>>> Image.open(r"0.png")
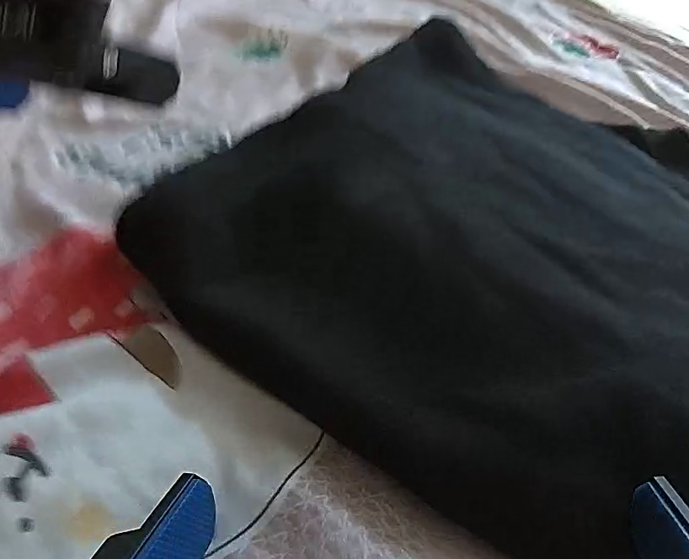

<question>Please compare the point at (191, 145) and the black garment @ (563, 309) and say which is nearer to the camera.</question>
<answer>the black garment @ (563, 309)</answer>
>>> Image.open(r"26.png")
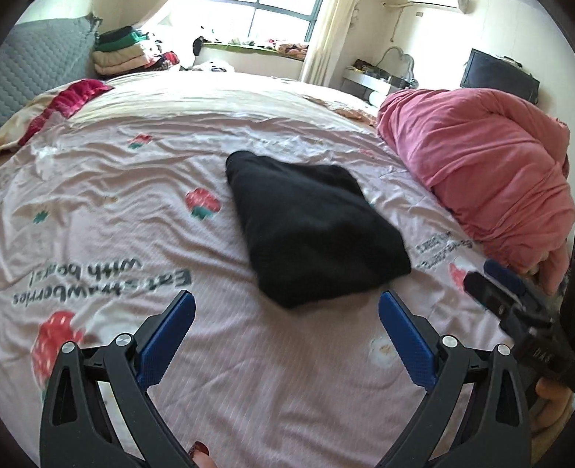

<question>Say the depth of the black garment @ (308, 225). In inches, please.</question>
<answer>9.1 inches</answer>
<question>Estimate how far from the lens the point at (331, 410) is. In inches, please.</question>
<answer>6.0 inches</answer>
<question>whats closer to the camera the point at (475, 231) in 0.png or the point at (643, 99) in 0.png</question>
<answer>the point at (475, 231) in 0.png</answer>
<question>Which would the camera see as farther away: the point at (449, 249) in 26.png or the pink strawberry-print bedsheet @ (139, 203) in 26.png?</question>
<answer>the point at (449, 249) in 26.png</answer>
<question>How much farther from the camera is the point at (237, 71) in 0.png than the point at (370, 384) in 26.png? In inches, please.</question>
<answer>5.5 inches</answer>
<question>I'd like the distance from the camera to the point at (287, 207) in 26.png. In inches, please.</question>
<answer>9.7 inches</answer>
